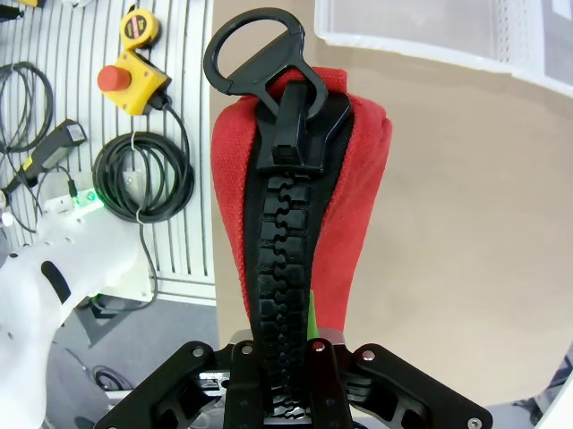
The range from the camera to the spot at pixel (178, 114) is 46.0 centimeters.
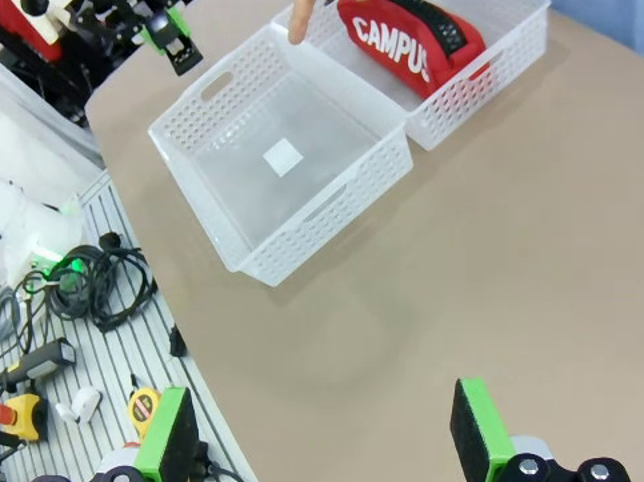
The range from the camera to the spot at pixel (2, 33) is 145.2 centimeters.
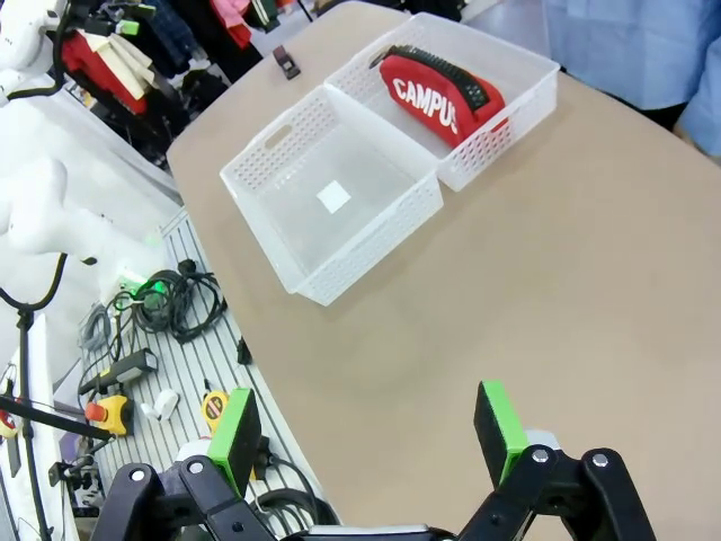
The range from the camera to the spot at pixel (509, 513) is 7.5 centimeters.
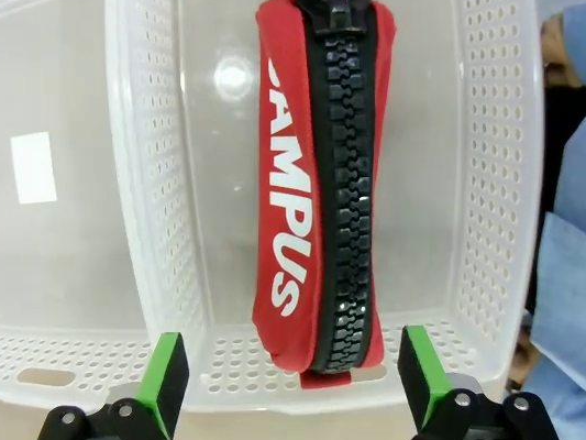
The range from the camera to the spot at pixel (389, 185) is 26.1 centimeters.
